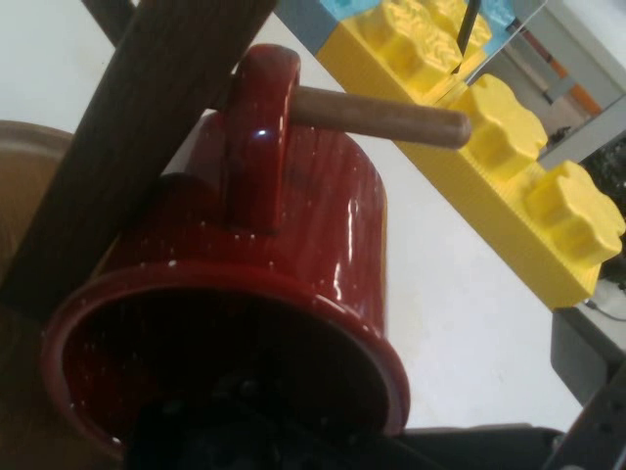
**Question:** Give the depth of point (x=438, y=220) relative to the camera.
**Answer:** roughly 43.5 cm

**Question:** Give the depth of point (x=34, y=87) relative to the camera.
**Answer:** roughly 28.9 cm

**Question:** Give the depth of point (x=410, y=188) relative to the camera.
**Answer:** roughly 43.7 cm

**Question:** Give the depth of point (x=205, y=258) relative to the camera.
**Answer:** roughly 14.0 cm

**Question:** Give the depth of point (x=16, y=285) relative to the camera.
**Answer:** roughly 20.7 cm

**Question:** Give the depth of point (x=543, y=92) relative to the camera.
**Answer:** roughly 231.5 cm

